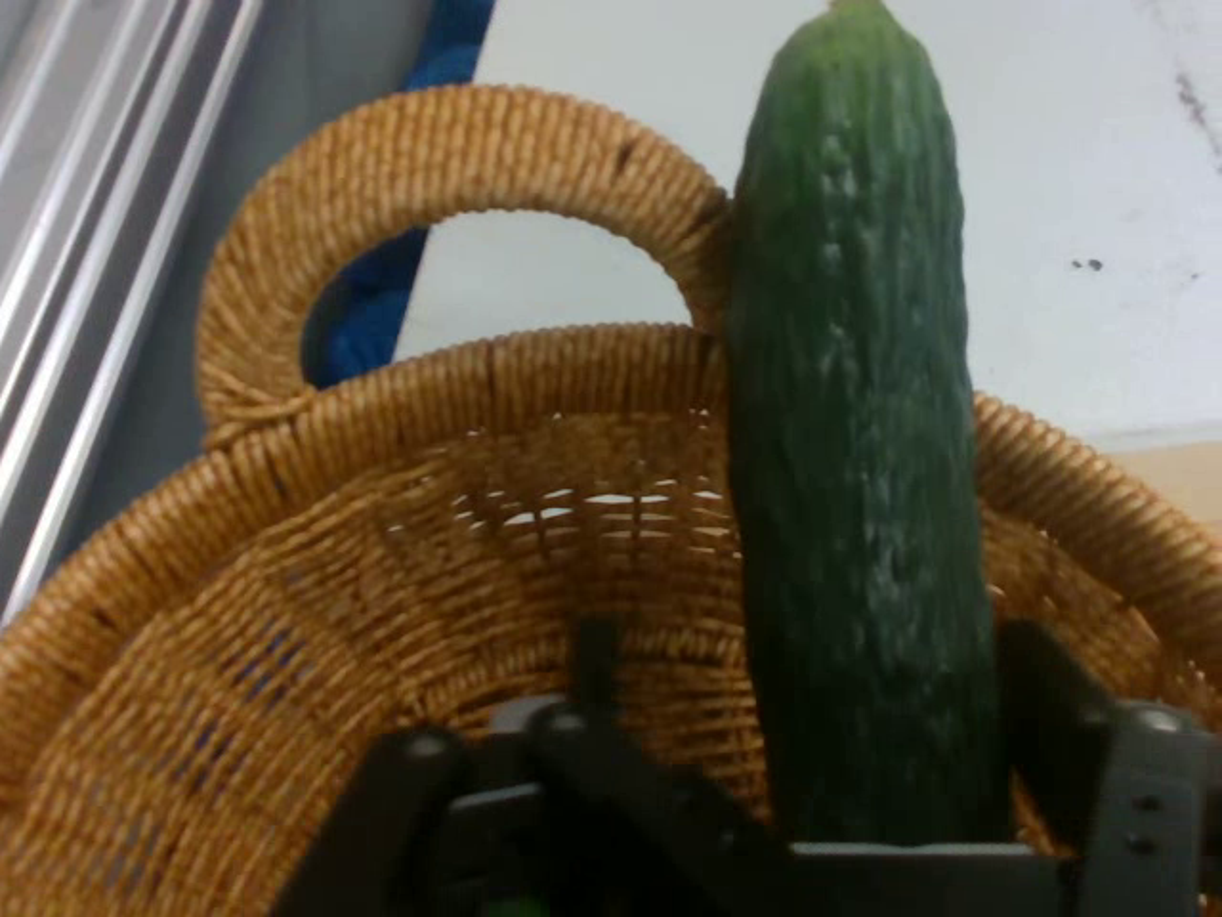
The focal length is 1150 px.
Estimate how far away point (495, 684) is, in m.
0.273
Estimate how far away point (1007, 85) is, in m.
0.354
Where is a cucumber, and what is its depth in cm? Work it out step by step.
Position in the image: (867, 612)
Edges: (730, 435), (972, 416)
Apparent span = sqrt((972 - 730)^2 + (435 - 416)^2) = 243 px
True span: about 3.7 cm
Depth = focal length * true span / apparent span = 1150 * 3.7 / 243 = 17.5 cm
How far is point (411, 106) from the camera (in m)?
0.194
